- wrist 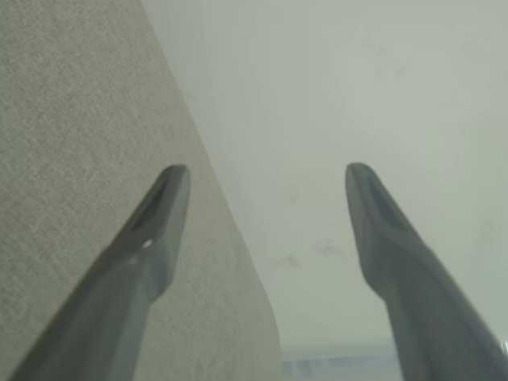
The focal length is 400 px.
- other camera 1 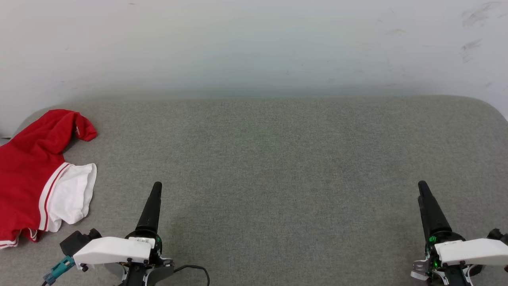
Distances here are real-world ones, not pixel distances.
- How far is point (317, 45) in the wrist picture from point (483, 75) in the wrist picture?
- About 11.2 in.
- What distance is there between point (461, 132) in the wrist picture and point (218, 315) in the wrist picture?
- About 21.6 in.
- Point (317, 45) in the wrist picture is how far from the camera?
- About 23.3 in.
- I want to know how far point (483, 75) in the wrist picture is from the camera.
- About 24.0 in.
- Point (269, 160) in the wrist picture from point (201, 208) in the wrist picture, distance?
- About 13.9 in.
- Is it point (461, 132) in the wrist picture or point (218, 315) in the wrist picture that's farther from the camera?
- Point (461, 132) in the wrist picture.
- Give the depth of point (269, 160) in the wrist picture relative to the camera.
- About 29.8 in.
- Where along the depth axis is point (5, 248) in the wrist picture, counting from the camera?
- About 7.2 in.
